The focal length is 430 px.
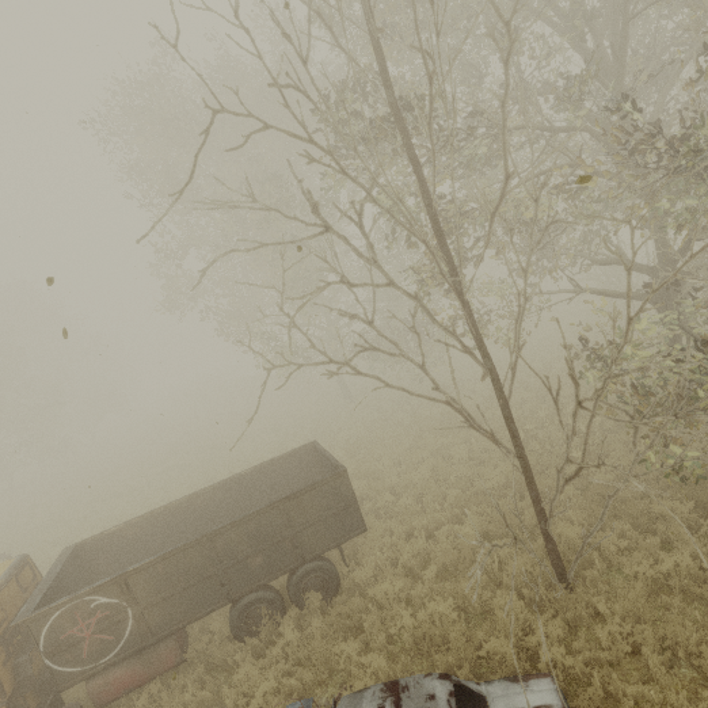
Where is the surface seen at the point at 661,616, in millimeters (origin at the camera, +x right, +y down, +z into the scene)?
(4615, 3938, 6188)

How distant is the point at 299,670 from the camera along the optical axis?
7237 mm

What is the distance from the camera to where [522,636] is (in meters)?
6.52

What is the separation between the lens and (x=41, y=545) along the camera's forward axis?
17312 millimetres

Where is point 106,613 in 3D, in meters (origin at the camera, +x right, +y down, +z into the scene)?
(-4.25, 4.51, 7.72)

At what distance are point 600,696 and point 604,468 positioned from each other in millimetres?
5560

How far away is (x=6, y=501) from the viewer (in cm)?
2734

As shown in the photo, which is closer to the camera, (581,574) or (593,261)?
(581,574)

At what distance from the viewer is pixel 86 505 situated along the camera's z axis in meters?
21.2

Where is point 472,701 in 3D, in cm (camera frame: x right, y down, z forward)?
(146, 424, 515)

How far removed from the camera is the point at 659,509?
303 inches

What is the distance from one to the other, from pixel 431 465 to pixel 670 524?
6243 mm

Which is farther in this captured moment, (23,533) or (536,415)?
(23,533)

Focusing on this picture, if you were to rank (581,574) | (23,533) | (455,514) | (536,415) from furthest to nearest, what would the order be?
(23,533) > (536,415) > (455,514) > (581,574)

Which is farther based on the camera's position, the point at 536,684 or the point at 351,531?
the point at 351,531

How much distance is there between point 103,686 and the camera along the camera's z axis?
25.4ft

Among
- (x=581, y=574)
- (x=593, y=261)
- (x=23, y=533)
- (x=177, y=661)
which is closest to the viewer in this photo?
(x=581, y=574)

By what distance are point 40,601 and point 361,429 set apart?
1205 centimetres

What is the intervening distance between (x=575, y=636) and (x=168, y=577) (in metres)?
6.92

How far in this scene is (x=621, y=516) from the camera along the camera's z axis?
7815 millimetres

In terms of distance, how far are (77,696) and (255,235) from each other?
675 inches
